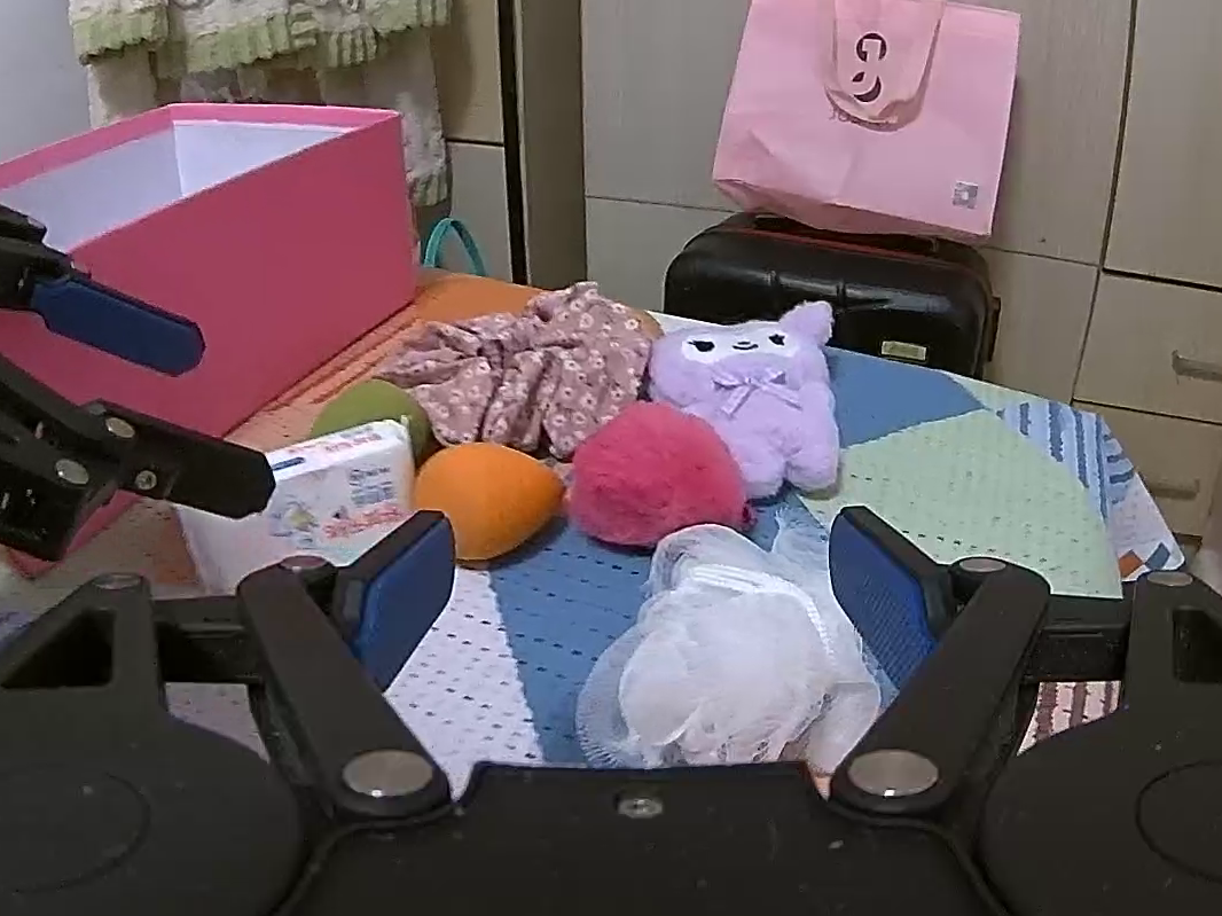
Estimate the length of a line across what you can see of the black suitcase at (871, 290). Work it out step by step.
Physical span: about 35.9 cm
Endpoints: (682, 251), (996, 316)
Span in the image = sqrt((996 - 682)^2 + (316 - 251)^2) = 321 px
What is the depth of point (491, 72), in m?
1.313
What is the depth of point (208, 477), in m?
0.182
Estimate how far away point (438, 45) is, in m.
1.325
